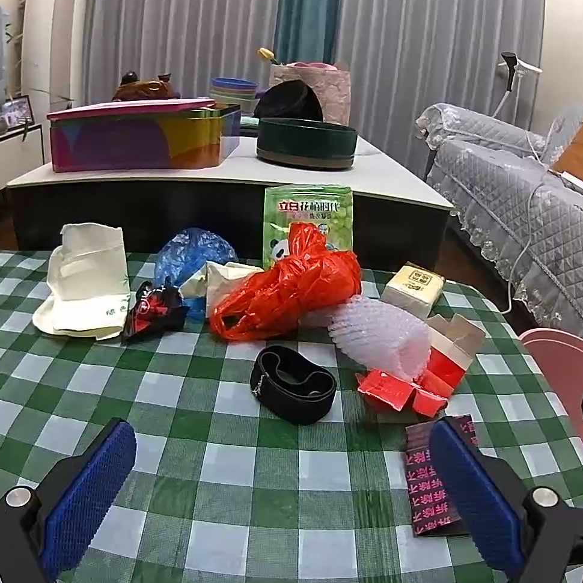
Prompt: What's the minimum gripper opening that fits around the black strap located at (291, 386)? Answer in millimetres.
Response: 61 mm

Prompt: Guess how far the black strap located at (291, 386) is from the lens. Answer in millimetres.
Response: 253 mm

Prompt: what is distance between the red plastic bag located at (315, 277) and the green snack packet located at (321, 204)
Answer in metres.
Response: 0.131 m

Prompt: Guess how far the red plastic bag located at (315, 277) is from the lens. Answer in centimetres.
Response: 29.5 cm

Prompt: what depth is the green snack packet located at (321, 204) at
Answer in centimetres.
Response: 38.9 cm

